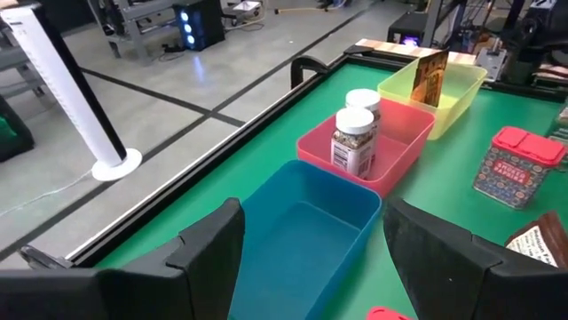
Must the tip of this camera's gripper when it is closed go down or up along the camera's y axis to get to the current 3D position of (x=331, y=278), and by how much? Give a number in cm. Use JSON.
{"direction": "down", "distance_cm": 8.8}

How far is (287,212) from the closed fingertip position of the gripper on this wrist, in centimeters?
30.5

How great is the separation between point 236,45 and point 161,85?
130.9 cm

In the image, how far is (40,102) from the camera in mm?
2930

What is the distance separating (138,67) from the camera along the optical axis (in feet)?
11.434

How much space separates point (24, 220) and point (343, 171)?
2123 millimetres

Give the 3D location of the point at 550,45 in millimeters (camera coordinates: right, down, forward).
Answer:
(489, -218, 529)

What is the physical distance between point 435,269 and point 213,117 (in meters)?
2.462

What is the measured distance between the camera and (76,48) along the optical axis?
424.9cm

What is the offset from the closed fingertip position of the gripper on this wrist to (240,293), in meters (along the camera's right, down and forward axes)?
(-0.062, 0.127, 0.213)

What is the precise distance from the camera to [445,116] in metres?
0.496

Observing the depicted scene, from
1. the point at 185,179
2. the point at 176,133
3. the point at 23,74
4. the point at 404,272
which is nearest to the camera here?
the point at 404,272

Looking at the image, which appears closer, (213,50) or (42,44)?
(42,44)

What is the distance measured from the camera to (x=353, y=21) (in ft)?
14.090

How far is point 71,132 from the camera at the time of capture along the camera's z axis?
2.482m

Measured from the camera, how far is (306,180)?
39.6cm

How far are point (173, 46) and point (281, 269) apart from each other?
411.5cm

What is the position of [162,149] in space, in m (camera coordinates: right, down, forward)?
(-0.910, -0.101, 2.106)

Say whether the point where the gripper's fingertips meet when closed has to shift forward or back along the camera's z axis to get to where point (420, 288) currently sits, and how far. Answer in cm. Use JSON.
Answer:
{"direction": "back", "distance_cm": 2.8}

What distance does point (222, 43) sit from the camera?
3967 mm

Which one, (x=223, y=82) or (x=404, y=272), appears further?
(x=223, y=82)

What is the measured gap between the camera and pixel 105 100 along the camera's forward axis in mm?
2842

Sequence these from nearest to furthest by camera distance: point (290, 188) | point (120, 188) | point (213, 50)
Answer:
point (290, 188), point (120, 188), point (213, 50)

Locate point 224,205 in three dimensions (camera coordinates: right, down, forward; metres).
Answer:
(-0.021, 0.014, 0.096)

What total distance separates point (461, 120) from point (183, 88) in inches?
110.40

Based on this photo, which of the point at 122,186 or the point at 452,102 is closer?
the point at 452,102

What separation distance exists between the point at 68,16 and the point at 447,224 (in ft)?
18.702
